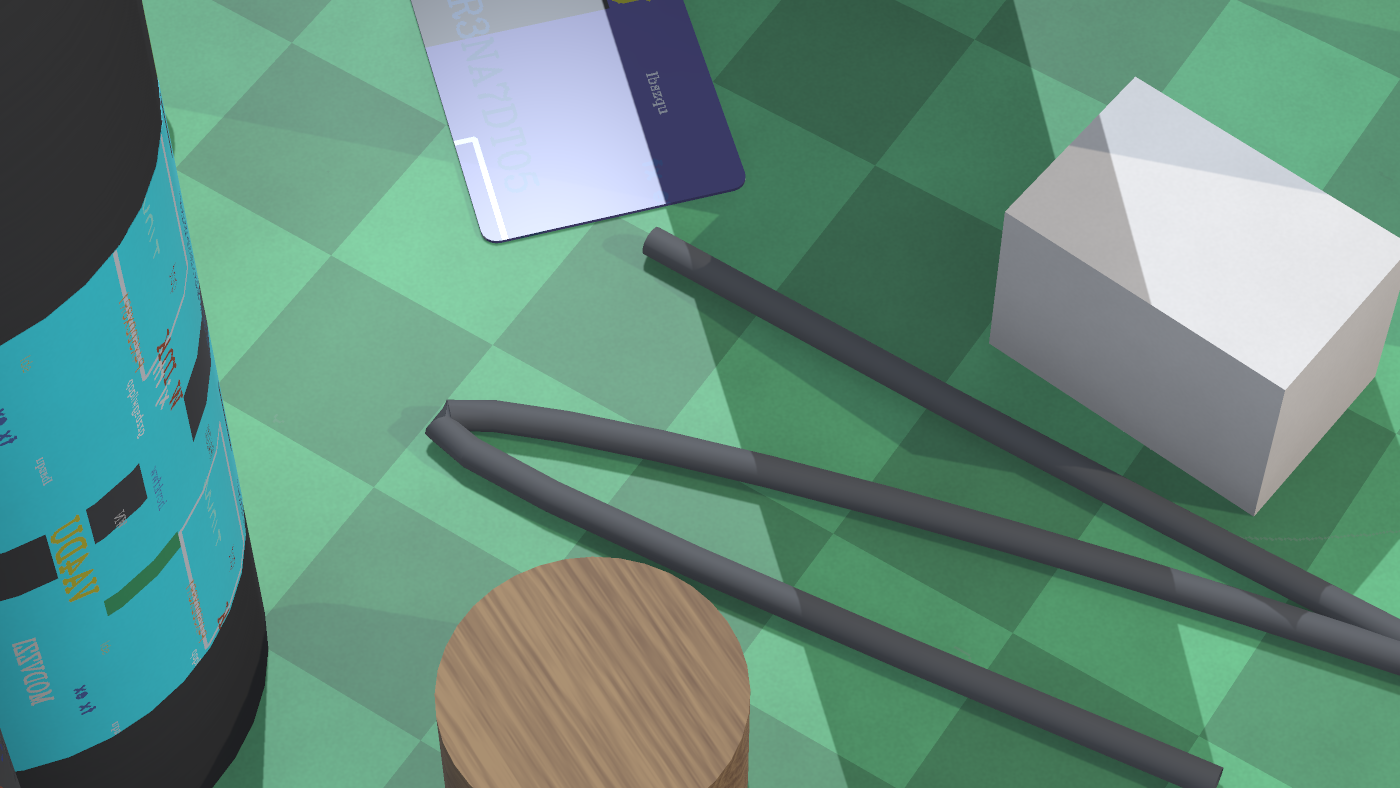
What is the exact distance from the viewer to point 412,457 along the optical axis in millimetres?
670

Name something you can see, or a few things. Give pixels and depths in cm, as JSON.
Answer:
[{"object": "block", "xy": [1194, 293], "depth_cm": 63.9}]

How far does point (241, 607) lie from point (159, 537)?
0.054 metres

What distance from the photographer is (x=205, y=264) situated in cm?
69.5

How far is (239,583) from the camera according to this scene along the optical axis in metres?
0.609

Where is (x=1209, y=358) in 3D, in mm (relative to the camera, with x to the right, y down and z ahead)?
(91, -6, 637)

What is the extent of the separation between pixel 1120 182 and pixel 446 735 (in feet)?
0.535

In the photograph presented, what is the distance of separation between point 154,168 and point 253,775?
15.6cm

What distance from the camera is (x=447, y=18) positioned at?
2.388 ft

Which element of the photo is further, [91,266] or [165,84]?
[165,84]

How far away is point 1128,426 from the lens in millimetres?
671

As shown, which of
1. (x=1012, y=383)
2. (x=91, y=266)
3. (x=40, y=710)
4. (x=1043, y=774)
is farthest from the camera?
(x=1012, y=383)

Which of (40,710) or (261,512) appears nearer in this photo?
(40,710)

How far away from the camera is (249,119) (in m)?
0.714

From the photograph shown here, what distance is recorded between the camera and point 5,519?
0.528m

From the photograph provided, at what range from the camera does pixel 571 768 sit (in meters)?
0.596

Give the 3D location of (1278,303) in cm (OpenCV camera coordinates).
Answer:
(10.4, -1.6, 63.8)

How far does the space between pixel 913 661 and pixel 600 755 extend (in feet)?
0.231
